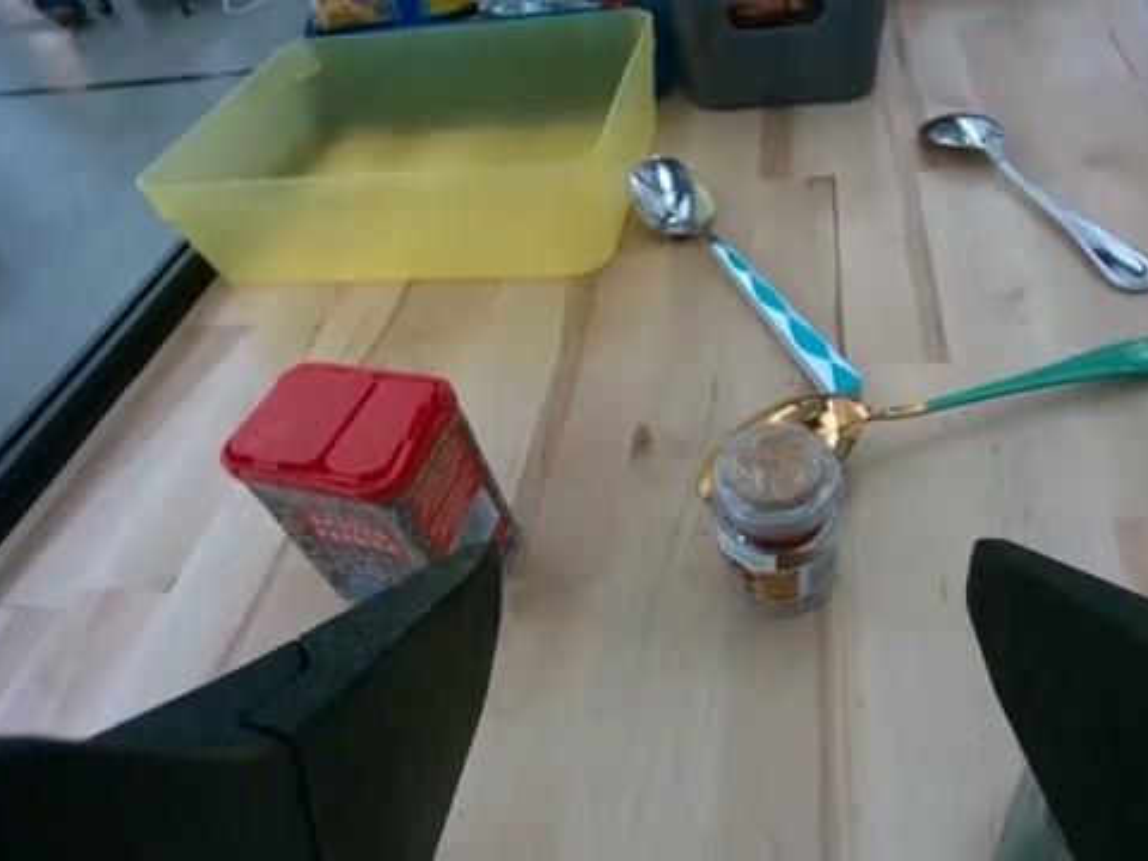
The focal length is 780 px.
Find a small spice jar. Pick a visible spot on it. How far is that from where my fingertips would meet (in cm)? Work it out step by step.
Where the fingertips would meet: at (738, 573), depth ≈ 11.0 cm
Small spice jar: at (780, 486), depth ≈ 22.5 cm
Ahead = object depth - fingertip depth = 22.5 - 11.0 = 11.5 cm
Right of the fingertips ≈ 2.3 cm
Down from the fingertips ≈ -0.5 cm
Total distance = √(ahead² + right² + down²) = √(11.5² + 2.3² + (-0.5)²) = 11.7 cm
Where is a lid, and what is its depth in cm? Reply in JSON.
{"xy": [333, 438], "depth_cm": 22.8}
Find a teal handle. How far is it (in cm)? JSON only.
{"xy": [1134, 359], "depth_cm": 30.0}
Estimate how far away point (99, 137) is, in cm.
284.1
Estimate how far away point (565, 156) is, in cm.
49.0
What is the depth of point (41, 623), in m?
0.300
